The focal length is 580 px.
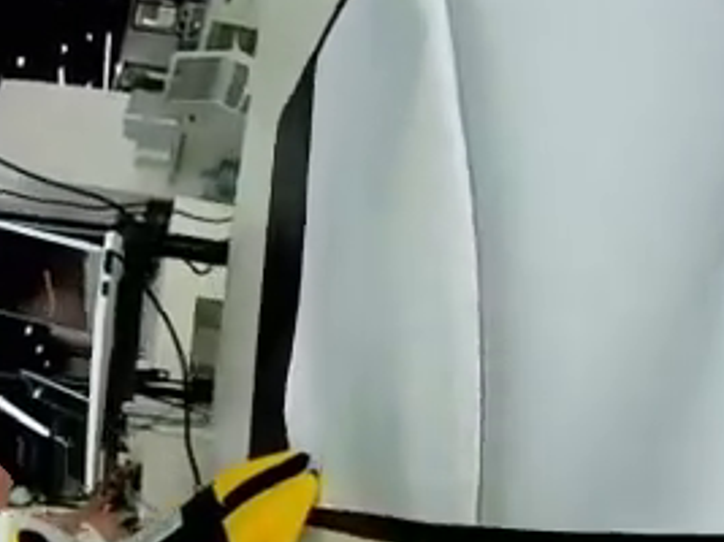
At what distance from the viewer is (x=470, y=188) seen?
15.4 cm

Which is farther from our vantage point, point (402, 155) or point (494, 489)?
point (402, 155)

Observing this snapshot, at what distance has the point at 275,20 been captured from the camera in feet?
2.128

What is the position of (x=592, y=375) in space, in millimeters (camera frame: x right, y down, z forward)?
(43, 18, 99)

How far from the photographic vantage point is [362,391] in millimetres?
207

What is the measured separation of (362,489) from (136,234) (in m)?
0.510

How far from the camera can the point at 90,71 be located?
5104mm

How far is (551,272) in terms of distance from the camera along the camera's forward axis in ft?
0.381

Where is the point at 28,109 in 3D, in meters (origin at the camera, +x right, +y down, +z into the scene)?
(-2.705, -1.472, 4.096)

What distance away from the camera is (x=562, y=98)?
120 millimetres

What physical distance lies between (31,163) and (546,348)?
4.713 meters

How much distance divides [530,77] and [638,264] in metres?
0.061

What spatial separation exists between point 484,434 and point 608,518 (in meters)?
0.045

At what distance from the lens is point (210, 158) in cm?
385.2

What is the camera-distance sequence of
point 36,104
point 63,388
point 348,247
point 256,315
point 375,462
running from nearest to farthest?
1. point 375,462
2. point 348,247
3. point 256,315
4. point 63,388
5. point 36,104

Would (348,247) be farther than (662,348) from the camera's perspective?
Yes

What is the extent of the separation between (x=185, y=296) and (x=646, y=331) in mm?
2142

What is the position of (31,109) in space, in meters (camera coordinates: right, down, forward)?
(-2.680, -1.468, 4.101)

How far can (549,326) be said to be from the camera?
11.4 centimetres

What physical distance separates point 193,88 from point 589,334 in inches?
136.24

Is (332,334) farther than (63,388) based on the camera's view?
No

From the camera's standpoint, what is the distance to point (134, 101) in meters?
3.602

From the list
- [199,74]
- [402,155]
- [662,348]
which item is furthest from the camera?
[199,74]
